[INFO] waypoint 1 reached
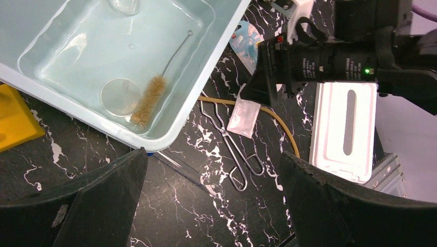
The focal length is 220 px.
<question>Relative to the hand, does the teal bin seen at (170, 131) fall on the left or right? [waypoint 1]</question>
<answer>left</answer>
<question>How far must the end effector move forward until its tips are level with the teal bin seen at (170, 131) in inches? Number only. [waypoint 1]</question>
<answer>2.5</answer>
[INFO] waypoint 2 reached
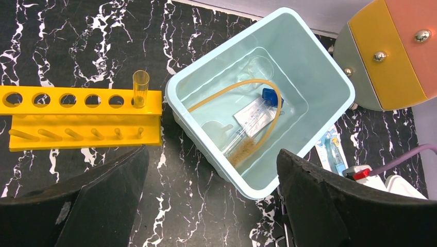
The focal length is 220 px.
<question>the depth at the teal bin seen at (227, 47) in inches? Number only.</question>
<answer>13.4</answer>
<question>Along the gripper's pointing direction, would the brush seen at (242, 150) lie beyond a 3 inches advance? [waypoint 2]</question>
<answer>yes</answer>
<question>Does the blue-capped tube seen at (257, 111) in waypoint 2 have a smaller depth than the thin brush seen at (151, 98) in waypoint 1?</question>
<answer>no</answer>
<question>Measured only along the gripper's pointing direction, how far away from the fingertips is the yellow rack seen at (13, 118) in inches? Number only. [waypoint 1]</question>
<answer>4.2</answer>
